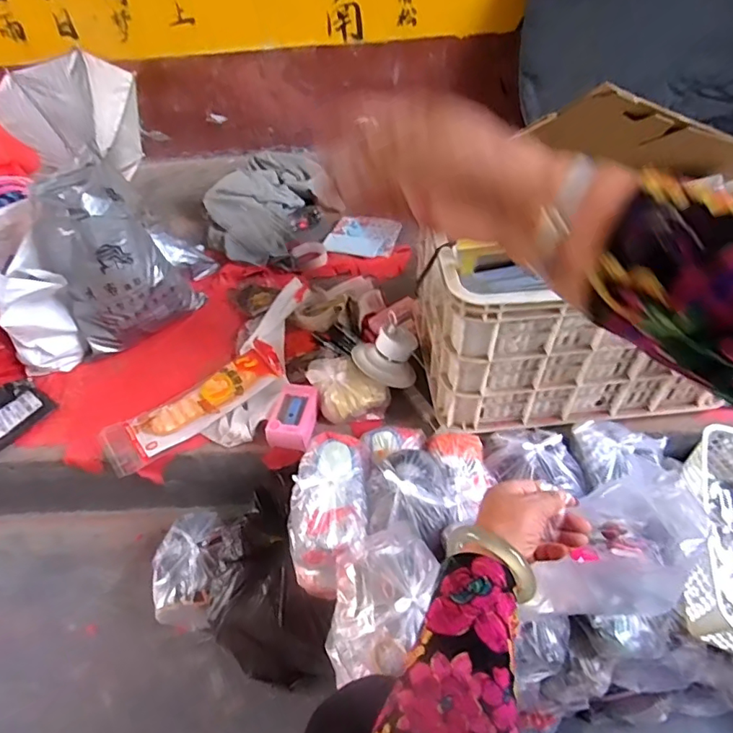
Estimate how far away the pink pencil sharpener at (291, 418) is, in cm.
88.3
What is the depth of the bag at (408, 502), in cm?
72.4
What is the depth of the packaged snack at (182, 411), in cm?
93.1
